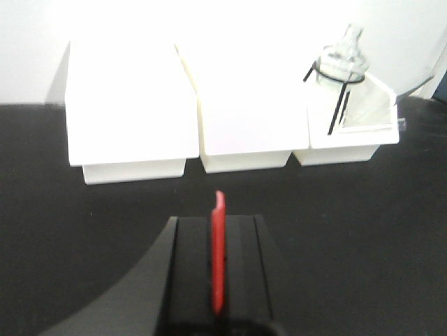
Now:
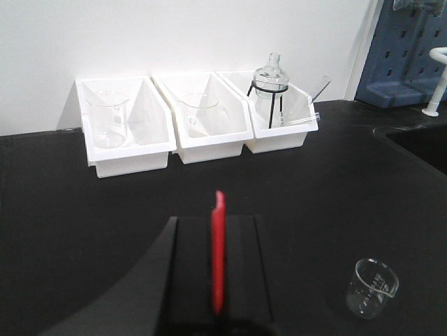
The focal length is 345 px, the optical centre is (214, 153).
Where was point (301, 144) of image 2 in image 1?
[368, 158]
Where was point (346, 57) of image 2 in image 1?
[434, 41]
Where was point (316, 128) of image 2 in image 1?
[395, 140]
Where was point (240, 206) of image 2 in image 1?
[282, 253]
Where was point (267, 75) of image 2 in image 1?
[337, 56]
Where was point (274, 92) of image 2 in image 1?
[344, 83]
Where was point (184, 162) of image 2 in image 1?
[207, 171]
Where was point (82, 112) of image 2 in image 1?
[68, 89]
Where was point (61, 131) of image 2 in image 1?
[52, 106]
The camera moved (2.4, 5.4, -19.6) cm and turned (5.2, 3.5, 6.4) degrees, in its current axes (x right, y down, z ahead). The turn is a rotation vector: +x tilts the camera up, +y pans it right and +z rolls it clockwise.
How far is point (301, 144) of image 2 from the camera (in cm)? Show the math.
Same point in image 1: (368, 158)
Lens distortion: small
With the camera's turn undone = (368, 158) rotated by (-5.2, -3.5, -6.4) degrees = (345, 173)
Disparity in x = 345 - 301 = 44 px
Pixels from centre = 345 - 214 = 131 px
Depth = (focal length * move right - pixels from centre * move ahead) / disparity = (345 * 2.4 - 131 * (-19.6)) / 44 = (828 - (-2567.6)) / 44 = 3395.6 / 44 = 77.2 cm
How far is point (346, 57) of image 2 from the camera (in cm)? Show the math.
Same point in image 1: (434, 41)
Lens distortion: small
With the camera's turn undone = (434, 41) rotated by (-5.2, -3.5, -6.4) degrees = (389, 57)
Disparity in x = 389 - 346 = 43 px
Pixels from centre = 389 - 214 = 175 px
Depth = (focal length * move right - pixels from centre * move ahead) / disparity = (345 * 2.4 - 175 * (-19.6)) / 43 = (828 - (-3430)) / 43 = 4258 / 43 = 99.0 cm
